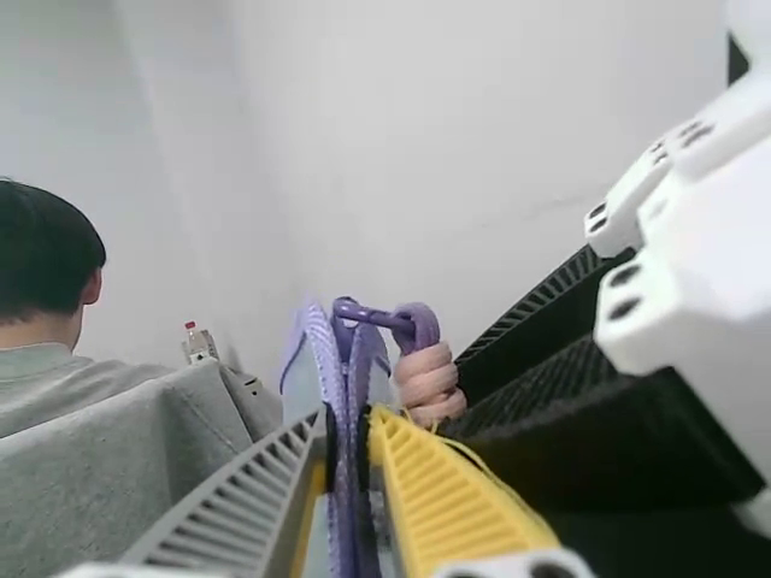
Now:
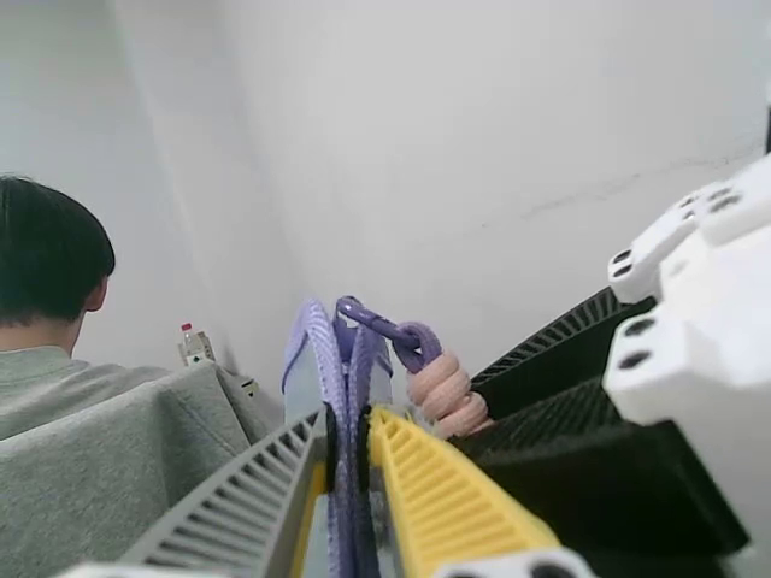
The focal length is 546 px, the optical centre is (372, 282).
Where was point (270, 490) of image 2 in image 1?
on the gripper
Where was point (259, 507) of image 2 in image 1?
on the gripper
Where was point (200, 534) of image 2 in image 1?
on the gripper
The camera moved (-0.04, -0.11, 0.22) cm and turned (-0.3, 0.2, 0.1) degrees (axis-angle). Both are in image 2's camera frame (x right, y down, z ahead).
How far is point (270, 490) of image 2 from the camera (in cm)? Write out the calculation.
In image 1: it moves with the camera, so can't triangulate
Depth by eye ≈ 9.2 cm
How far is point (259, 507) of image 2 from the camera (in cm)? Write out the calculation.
In image 1: it moves with the camera, so can't triangulate
Depth by eye ≈ 8.8 cm
